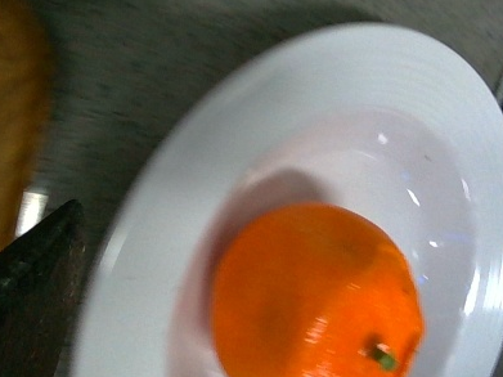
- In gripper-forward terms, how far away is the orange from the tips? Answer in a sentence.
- The approach-axis offset between the TCP and the orange is 21 millimeters.
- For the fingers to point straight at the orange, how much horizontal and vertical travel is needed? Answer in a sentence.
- To center the orange on the tool axis, the gripper moves 10 millimeters right and 48 millimeters down.
